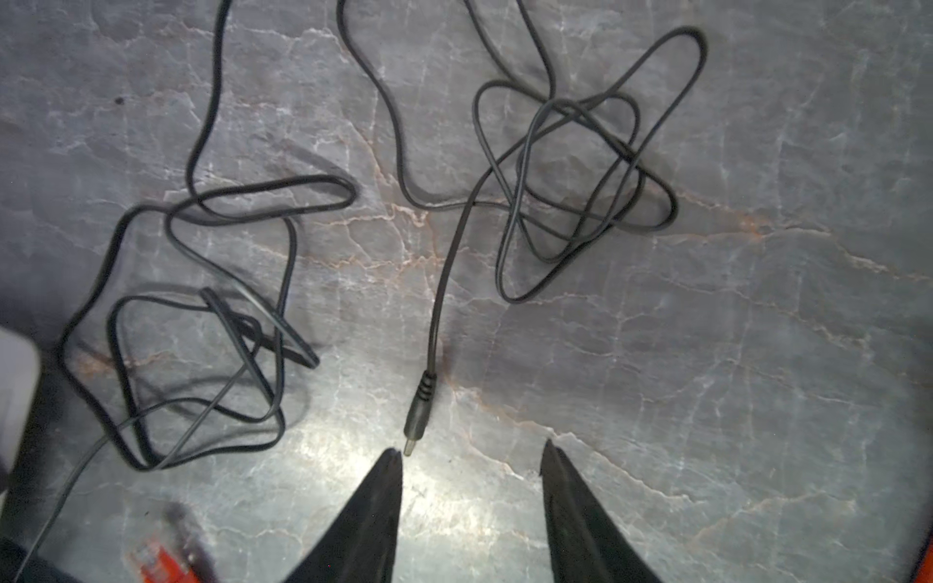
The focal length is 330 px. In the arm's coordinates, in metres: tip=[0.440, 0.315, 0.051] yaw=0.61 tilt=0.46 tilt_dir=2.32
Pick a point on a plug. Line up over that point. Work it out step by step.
Plug: at (419, 411)
Going straight down, the gripper lands at: (473, 414)
Error right in the image ≈ -0.020 m
Error up in the image ≈ 0.003 m
Image right, in the arm's axes = (cos(yaw), sin(yaw)) = (cos(0.61), sin(0.61)) = (0.820, 0.573)
Image up, in the arm's axes = (-sin(yaw), cos(yaw)) = (-0.573, 0.820)
Move = error right × image right + error up × image up = -0.020 × (0.820, 0.573) + 0.003 × (-0.573, 0.820) = (-0.018, -0.009) m
Target = tip + move = (0.440, 0.315) + (-0.018, -0.009) = (0.422, 0.306) m
Length of the move = √((-0.018)² + (-0.009)²) = 0.02012 m
Lined up before the move (within 0.02 m)? 0.02012 ≥ 0.02, so no
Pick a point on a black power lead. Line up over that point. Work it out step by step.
Black power lead: at (575, 112)
Going straight down, the gripper lands at: (473, 414)
Error right in the image ≈ 0.038 m
Error up in the image ≈ 0.107 m
Image right, in the arm's axes = (cos(yaw), sin(yaw)) = (cos(0.61), sin(0.61)) = (0.820, 0.573)
Image up, in the arm's axes = (-sin(yaw), cos(yaw)) = (-0.573, 0.820)
Move = error right × image right + error up × image up = 0.038 × (0.820, 0.573) + 0.107 × (-0.573, 0.820) = (-0.030, 0.110) m
Target = tip + move = (0.440, 0.315) + (-0.030, 0.110) = (0.410, 0.425) m
Length of the move = √((-0.030)² + 0.110²) = 0.114 m
Lined up before the move (within 0.02 m)? 0.114 ≥ 0.02, so no
